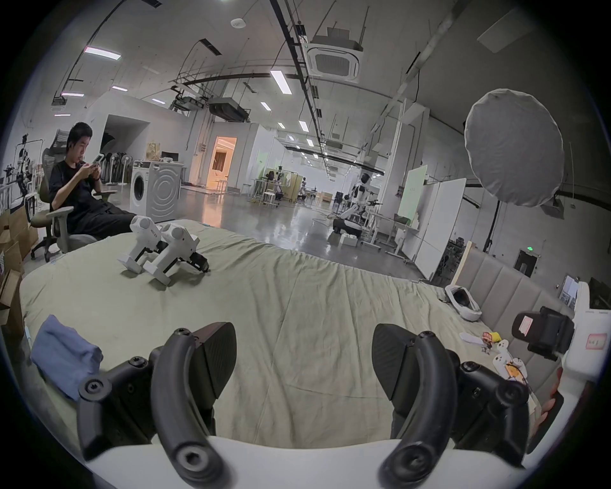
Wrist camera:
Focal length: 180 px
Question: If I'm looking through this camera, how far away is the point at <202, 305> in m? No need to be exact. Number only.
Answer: 0.4

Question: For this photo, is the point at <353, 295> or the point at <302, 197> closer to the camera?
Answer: point at <353, 295>

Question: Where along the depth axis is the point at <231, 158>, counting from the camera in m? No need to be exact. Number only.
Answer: 6.2

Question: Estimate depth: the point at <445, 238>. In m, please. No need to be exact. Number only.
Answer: 2.3

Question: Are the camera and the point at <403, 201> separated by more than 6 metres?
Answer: No

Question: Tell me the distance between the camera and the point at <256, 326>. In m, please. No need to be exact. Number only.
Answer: 0.4

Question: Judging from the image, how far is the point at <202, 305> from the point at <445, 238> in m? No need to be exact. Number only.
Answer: 3.1

